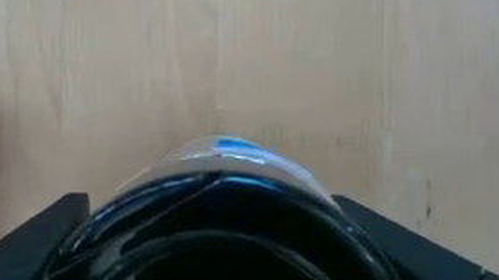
The surface at (x=22, y=190) from the surface at (x=243, y=35), distance? Report lengths in meters. Number only.
0.082
What distance is the surface at (x=243, y=35) from the camera at? Report lengths in meters. Number only.
0.171
Work out how far the surface at (x=259, y=83) is from the surface at (x=474, y=183). Report lengths in meters. Number only.
0.066
What's the length of the vector from the surface at (x=485, y=237) to the surface at (x=121, y=24)? Report lengths in meters. Number only.
0.120
What distance separates the surface at (x=430, y=164) from the camera? Report lengths in meters. Number only.
0.175
Estimate the camera's range to the surface at (x=22, y=190). Report lengths in meters. Number only.
0.171
What's the range from the camera to the surface at (x=474, y=183)? Report lengths in meters. Number only.
0.176
